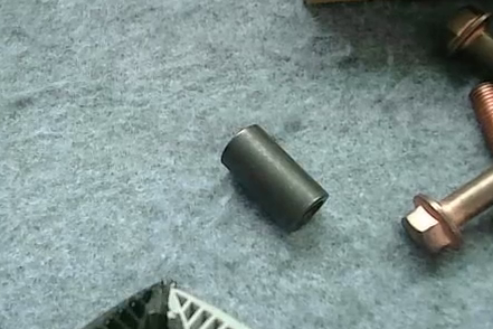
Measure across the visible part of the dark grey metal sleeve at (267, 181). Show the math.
Real size ≈ 1.8 cm
Edge pixels: (252, 198), (291, 158)
Size in the image = sqrt((291 - 252)^2 + (198 - 158)^2) = 56 px
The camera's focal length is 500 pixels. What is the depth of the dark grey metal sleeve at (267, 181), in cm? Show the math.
Distance = focal length * real size / size in the image = 500 * 1.8 / 56 = 16.1 cm
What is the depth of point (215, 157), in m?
0.18
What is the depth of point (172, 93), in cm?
19.0
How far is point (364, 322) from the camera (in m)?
0.16
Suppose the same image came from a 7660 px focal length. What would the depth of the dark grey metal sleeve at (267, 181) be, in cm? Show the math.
Distance = focal length * real size / size in the image = 7660 * 1.8 / 56 = 246.2 cm
